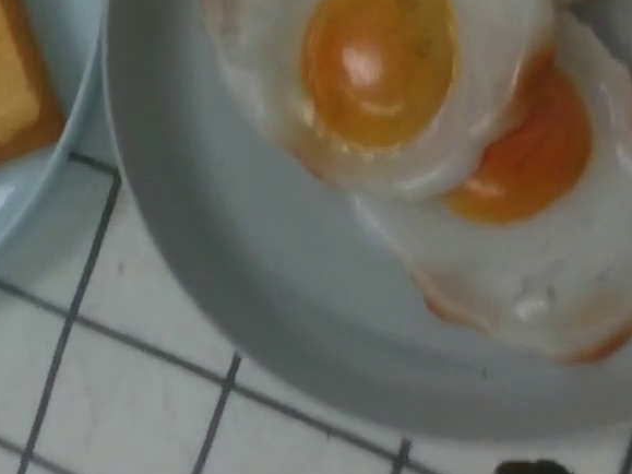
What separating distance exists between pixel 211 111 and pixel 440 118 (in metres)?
0.064

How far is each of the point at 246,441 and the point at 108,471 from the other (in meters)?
0.041

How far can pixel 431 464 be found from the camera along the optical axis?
248 millimetres

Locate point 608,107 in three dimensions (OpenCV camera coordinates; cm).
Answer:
(6.9, -3.0, 24.2)

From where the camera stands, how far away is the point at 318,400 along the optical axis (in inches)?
9.57

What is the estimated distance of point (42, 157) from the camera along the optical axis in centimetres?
27.6

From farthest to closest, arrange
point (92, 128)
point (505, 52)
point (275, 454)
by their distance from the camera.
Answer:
point (92, 128) > point (275, 454) > point (505, 52)

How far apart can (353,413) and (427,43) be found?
0.298 feet

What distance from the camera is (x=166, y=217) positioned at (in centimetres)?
25.8

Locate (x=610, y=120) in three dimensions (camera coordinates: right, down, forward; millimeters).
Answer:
(69, -27, 242)

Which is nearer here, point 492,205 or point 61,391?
point 492,205

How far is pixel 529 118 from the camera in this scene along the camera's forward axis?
24.1 centimetres

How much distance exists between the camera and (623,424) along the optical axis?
22.7 centimetres

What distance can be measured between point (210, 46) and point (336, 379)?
96 millimetres

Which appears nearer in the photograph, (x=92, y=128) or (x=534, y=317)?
(x=534, y=317)

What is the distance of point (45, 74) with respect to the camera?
0.274 metres

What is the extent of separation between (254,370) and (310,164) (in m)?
0.056

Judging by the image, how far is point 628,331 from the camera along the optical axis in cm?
23.5

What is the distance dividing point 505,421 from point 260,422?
65 mm

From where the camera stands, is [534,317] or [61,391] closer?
[534,317]

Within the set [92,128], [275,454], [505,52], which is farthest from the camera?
[92,128]

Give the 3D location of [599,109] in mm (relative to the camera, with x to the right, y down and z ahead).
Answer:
(67, -30, 242)

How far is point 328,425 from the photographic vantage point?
25.5 centimetres
